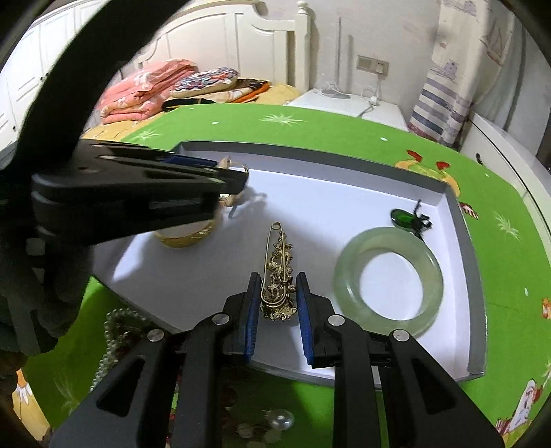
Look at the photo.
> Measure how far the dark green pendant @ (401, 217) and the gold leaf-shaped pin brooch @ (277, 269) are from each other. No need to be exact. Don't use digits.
four inches
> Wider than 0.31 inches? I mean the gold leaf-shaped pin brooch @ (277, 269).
yes
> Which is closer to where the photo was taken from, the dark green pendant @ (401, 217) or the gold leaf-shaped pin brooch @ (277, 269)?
the gold leaf-shaped pin brooch
